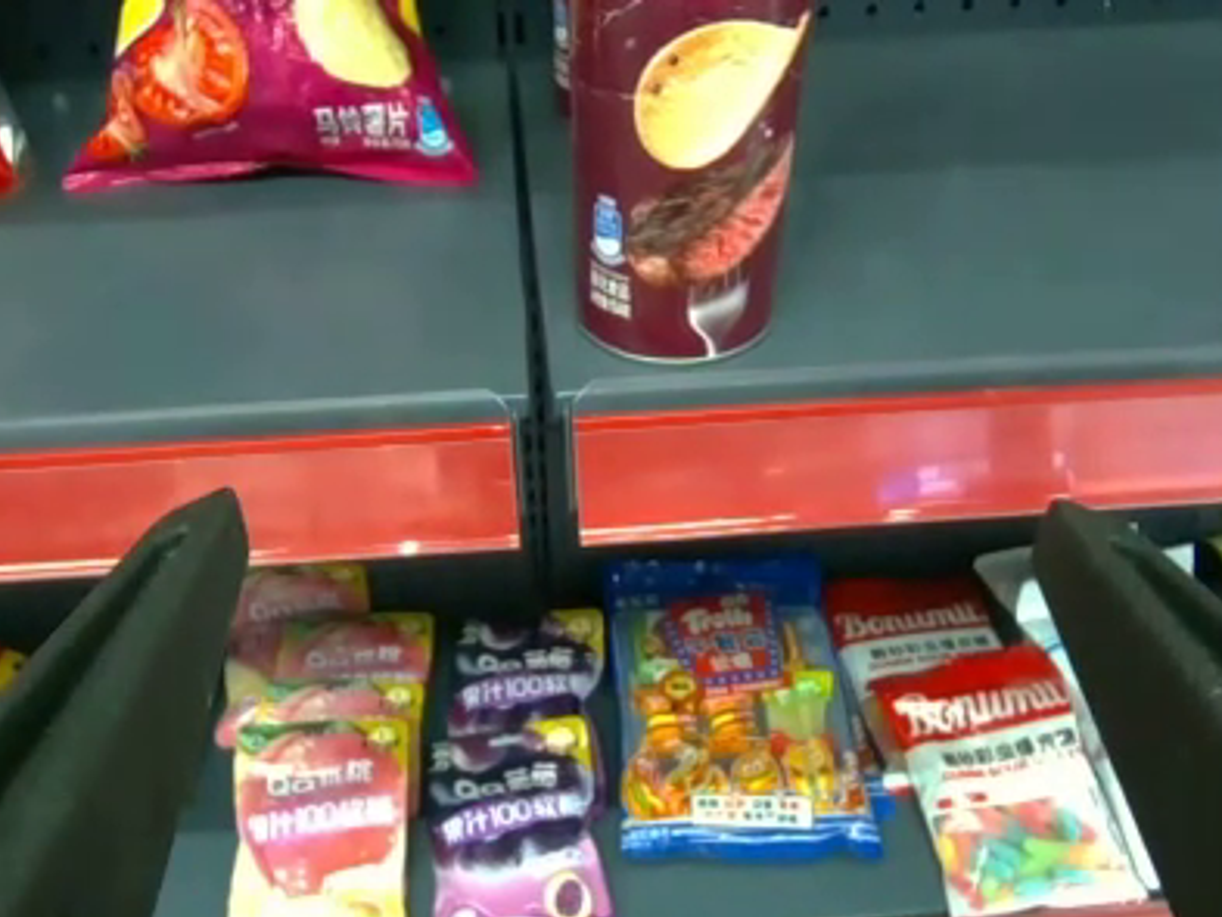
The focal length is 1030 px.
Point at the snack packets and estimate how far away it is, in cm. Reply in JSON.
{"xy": [726, 719], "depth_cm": 68.0}
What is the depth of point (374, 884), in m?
0.62
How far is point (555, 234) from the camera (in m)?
0.39
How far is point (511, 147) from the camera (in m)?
0.44
